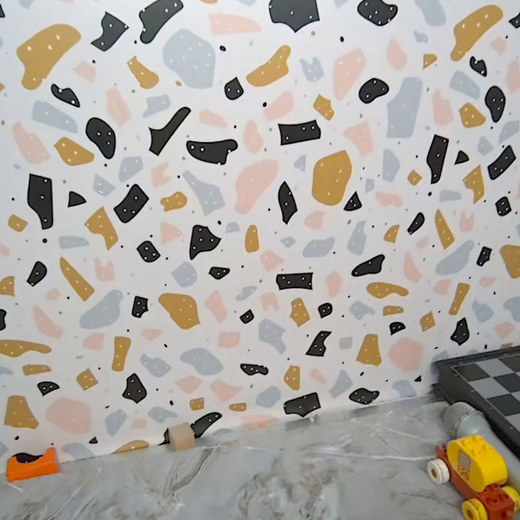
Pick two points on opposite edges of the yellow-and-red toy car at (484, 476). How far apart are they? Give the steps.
Real size ≈ 6.3 cm
Edges: (462, 496), (504, 460)
Size in pixels = √((504 − 462)² + (496 − 460)²) = 55 px
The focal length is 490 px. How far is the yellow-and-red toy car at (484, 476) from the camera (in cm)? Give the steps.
Depth = focal length × real size ÷ size in pixels = 490 × 6.3 ÷ 55 = 56.1 cm
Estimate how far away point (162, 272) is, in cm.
61.5
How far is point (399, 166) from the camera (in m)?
0.640
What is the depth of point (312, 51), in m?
0.565
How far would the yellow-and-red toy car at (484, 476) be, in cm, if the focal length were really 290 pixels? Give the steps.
Depth = focal length × real size ÷ size in pixels = 290 × 6.3 ÷ 55 = 33.2 cm
